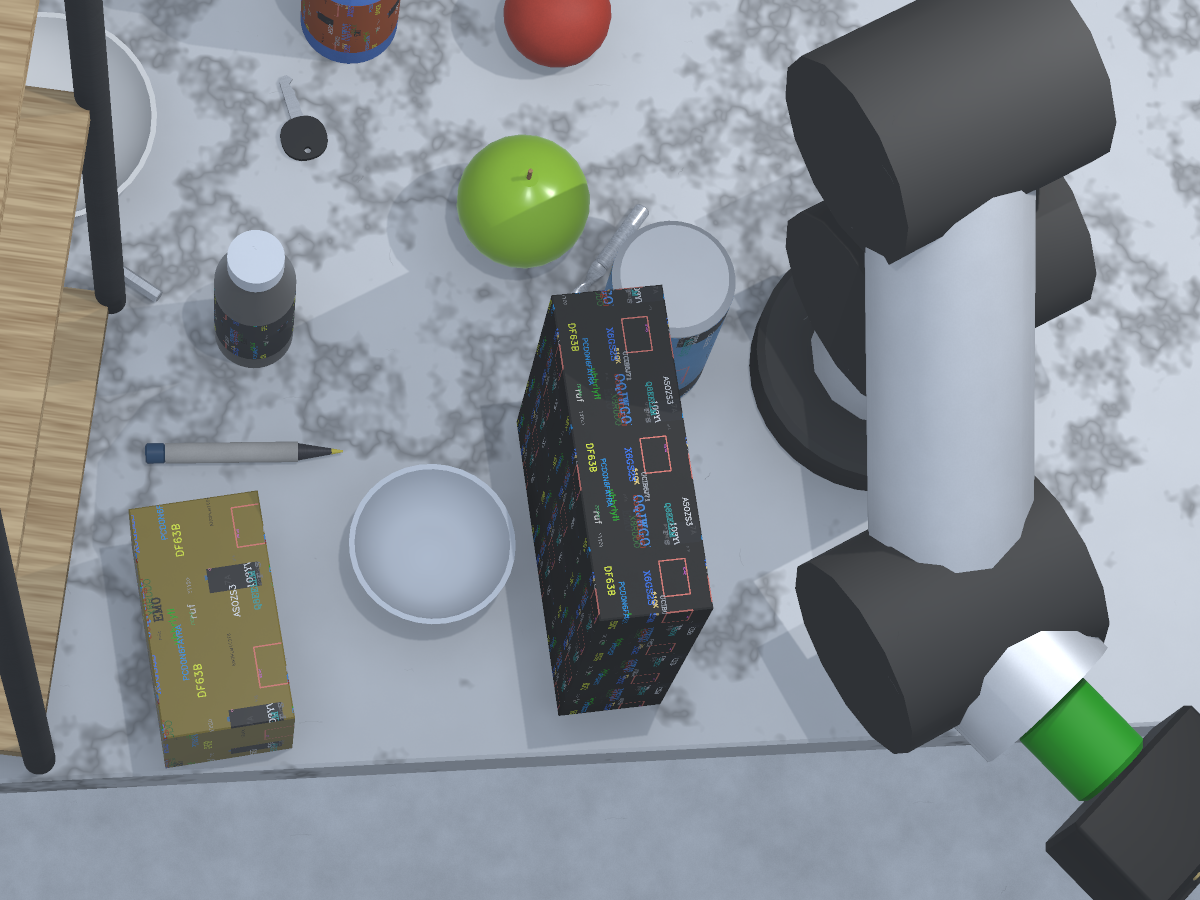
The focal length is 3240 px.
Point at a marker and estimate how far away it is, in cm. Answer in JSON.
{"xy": [232, 452], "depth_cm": 176.5}
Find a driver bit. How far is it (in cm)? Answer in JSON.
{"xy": [142, 285], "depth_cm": 179.3}
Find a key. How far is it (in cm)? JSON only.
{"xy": [300, 129], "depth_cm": 183.6}
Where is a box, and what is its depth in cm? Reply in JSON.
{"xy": [612, 500], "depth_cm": 157.9}
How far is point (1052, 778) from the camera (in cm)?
274.3
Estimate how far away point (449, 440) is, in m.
1.79
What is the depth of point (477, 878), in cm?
266.2
